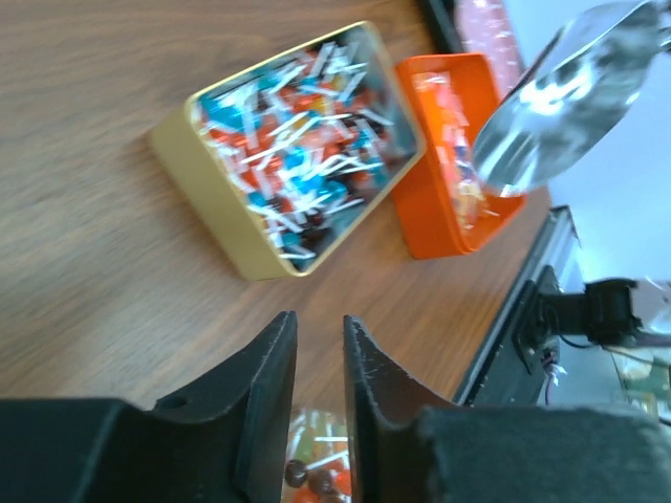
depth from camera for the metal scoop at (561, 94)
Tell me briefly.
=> 18.7 cm or so.
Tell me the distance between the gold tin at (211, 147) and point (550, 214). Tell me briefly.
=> It comes to 71.7 cm.
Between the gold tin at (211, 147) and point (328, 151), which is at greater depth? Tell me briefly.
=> Point (328, 151) is further.
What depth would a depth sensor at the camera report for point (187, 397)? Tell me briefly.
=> It's 7.5 cm away.
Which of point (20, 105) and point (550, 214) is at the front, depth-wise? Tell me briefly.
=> Point (20, 105) is closer.
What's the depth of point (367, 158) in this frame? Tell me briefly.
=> It's about 35.0 cm away.
